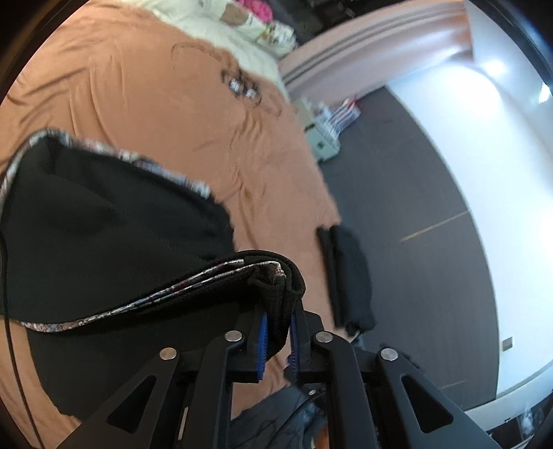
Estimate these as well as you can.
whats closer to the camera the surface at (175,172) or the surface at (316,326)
surface at (316,326)
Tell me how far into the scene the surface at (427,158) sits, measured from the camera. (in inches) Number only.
45.4
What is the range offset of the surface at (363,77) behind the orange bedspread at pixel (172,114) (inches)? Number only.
36.6
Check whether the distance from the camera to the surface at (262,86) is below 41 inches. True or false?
True
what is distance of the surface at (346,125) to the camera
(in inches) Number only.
61.2
